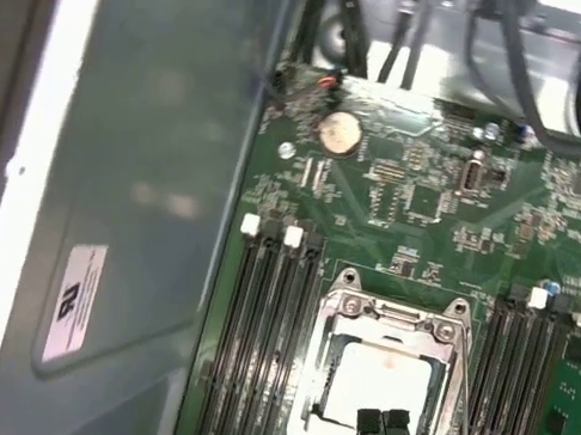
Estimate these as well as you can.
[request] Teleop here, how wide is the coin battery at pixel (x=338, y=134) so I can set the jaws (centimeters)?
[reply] 2.0 cm.
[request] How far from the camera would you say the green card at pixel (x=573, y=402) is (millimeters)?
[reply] 205 mm.
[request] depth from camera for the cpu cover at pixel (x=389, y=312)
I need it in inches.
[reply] 8.9 in.
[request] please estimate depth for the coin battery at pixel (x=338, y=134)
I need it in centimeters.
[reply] 22.7 cm.
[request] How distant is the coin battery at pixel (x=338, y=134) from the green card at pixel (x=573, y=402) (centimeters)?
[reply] 16.1 cm.
